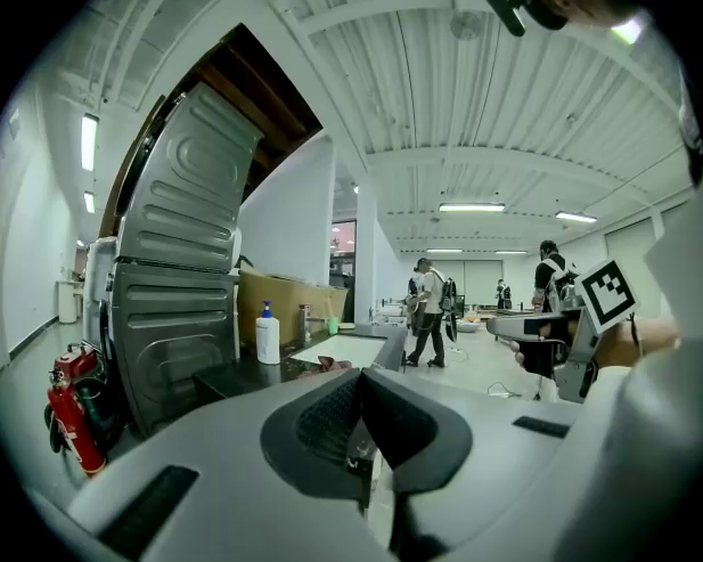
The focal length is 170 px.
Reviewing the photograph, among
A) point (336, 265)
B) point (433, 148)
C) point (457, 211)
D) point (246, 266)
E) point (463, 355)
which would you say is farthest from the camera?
point (336, 265)

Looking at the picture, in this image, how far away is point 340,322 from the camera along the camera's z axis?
4.241ft

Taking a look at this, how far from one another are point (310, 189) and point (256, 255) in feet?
3.035

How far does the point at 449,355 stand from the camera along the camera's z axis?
8.650 feet

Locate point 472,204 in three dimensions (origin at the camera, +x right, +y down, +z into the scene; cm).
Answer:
(203.3, -130.0, 239.5)

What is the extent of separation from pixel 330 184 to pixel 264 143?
0.844 metres

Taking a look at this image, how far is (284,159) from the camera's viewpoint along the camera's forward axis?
1.573 m

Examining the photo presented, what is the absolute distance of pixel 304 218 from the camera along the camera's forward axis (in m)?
1.589

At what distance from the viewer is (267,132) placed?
1.245 m

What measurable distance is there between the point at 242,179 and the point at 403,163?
1.932 meters

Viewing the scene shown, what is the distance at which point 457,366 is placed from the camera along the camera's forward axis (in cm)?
216.8

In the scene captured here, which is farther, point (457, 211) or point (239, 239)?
point (457, 211)

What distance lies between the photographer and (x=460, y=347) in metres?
3.028

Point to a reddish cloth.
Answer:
(318, 365)

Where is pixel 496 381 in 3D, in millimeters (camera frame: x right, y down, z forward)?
(1794, 1263, 1564)

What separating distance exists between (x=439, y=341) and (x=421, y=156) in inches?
97.92

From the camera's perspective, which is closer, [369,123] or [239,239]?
[239,239]

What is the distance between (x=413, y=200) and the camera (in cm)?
311.2
